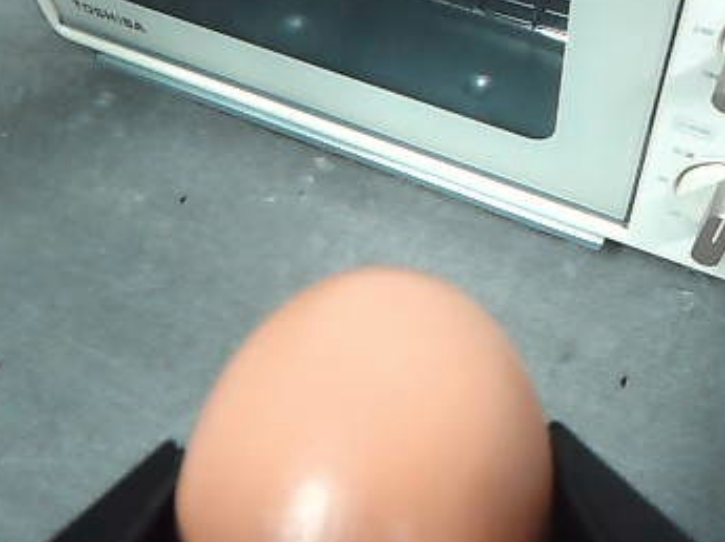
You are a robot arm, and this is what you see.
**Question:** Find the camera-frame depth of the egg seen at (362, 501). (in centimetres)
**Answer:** 8.7

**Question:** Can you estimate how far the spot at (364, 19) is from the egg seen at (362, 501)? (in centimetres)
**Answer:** 36.7

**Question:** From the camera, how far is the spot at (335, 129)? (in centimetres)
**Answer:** 42.2

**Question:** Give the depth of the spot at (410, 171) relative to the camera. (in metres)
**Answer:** 0.418

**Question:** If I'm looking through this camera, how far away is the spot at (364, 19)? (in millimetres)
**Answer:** 428

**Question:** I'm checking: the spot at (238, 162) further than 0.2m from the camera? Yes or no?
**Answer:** Yes

